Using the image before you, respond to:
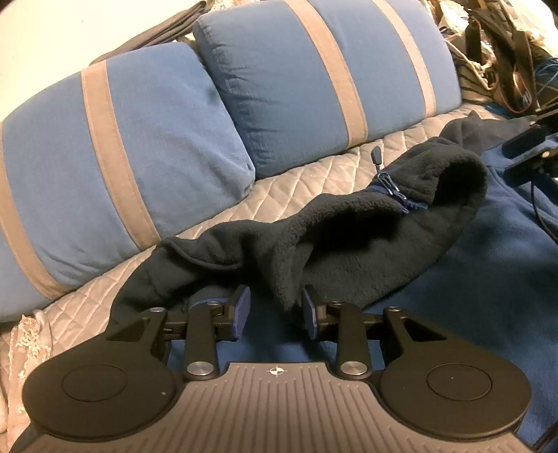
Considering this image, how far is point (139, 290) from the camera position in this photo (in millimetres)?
206

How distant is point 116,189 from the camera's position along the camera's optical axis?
11.63 inches

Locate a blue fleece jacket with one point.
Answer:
(471,279)

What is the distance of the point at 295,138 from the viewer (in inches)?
15.18

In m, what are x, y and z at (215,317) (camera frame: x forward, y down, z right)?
(0.096, 0.034, -0.025)

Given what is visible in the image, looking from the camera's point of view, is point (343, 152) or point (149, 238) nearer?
point (149, 238)

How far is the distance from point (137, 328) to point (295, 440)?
0.229 ft

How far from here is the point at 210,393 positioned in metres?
0.048

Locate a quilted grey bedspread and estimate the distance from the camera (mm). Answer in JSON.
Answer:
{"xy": [296, 188], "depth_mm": 369}

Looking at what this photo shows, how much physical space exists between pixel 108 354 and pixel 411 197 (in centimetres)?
19.2

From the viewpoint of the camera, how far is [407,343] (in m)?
0.063

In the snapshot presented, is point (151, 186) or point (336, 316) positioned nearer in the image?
point (336, 316)

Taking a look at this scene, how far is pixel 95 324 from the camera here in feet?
0.825

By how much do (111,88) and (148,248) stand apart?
25.5cm

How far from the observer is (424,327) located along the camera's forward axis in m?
0.072

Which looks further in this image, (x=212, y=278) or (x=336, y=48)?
(x=336, y=48)

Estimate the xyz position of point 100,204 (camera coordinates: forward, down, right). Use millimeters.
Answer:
(289, -37, -244)

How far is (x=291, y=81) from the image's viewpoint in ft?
1.157

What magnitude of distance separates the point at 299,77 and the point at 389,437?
1.410 feet
